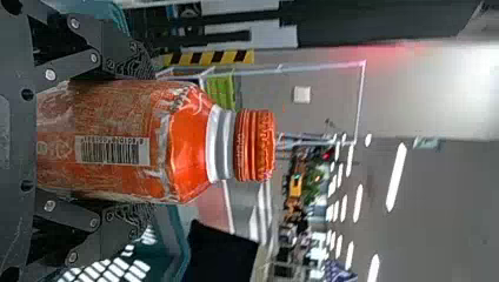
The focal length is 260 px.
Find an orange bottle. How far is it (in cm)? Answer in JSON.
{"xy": [139, 143], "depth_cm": 12.2}
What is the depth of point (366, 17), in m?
1.10
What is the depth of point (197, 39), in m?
1.55
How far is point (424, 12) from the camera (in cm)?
104.8
